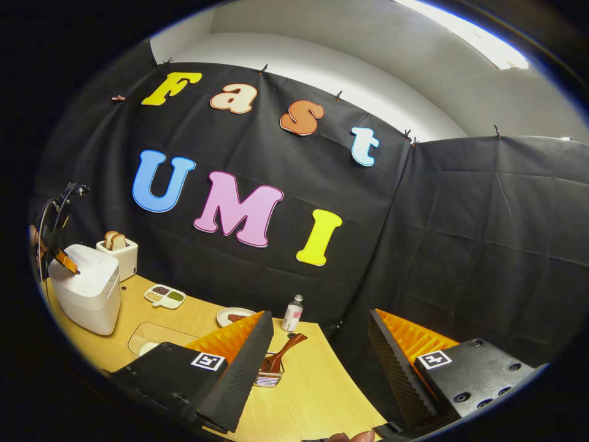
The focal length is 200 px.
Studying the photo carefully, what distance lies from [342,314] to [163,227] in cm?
106.6

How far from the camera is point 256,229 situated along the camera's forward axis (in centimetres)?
87.9

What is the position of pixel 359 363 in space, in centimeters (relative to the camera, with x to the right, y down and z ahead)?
(30.0, 83.5, 73.0)

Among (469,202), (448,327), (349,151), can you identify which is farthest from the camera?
(349,151)

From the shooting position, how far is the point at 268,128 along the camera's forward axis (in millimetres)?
879

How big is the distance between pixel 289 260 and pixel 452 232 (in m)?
0.789

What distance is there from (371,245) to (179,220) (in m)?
0.996

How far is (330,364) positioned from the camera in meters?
0.467

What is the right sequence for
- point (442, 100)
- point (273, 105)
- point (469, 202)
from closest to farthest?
point (469, 202) < point (273, 105) < point (442, 100)

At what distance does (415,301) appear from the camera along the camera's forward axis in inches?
27.58

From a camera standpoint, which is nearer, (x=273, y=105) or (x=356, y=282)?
(x=273, y=105)

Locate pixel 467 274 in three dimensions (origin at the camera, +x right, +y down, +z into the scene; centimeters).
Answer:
(70.1, 25.0, 55.2)

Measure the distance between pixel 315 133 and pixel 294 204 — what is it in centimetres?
44.3

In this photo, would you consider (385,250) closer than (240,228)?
No

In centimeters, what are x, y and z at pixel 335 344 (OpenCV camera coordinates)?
(20.6, 80.1, 91.5)

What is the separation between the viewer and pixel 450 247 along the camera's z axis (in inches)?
26.77

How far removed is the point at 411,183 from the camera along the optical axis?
101.8 cm

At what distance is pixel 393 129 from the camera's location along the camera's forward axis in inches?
43.48

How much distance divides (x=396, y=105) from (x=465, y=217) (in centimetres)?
155.6

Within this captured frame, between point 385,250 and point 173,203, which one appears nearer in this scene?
point 173,203

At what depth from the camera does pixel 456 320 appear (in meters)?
0.493

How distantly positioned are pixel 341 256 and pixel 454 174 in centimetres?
82.0

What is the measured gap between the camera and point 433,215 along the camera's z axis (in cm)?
82.1
